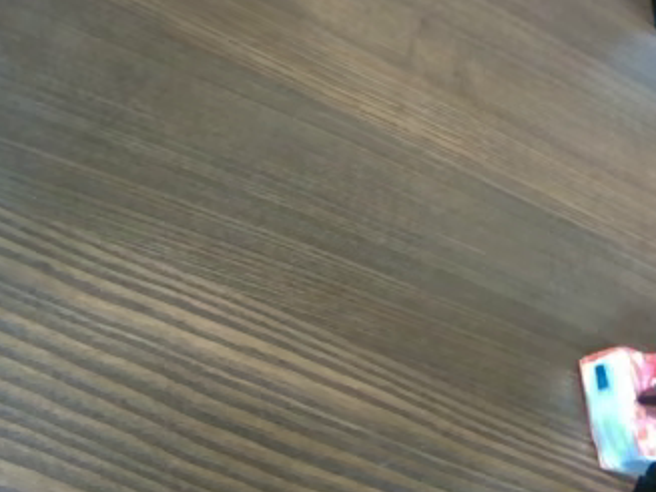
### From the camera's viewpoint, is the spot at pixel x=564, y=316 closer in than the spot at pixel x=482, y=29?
Yes.

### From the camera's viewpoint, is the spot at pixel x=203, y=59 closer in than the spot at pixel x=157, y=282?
No.

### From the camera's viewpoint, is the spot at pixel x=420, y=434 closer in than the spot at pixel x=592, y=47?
Yes.

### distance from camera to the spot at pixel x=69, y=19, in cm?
About 29.1 centimetres.

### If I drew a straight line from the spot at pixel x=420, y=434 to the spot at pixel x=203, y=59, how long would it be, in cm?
About 20.0 centimetres.

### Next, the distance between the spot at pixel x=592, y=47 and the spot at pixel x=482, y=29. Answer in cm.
About 9.9 centimetres.

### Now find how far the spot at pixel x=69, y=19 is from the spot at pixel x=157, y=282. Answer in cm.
About 13.2 centimetres.

